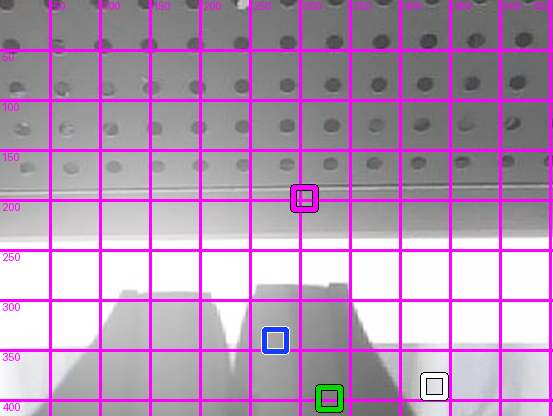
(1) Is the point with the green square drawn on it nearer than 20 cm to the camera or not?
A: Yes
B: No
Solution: A: Yes
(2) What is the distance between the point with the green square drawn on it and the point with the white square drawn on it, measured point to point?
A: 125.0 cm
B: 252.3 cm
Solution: A: 125.0 cm
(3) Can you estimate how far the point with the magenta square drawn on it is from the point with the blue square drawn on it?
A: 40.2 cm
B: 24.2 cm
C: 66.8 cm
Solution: B: 24.2 cm
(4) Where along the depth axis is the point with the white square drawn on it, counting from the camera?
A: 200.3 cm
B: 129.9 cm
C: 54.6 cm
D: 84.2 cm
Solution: B: 129.9 cm
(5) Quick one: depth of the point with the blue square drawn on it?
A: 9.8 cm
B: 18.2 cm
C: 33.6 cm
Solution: A: 9.8 cm
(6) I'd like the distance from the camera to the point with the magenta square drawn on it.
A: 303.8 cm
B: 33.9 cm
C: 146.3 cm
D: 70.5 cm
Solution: B: 33.9 cm
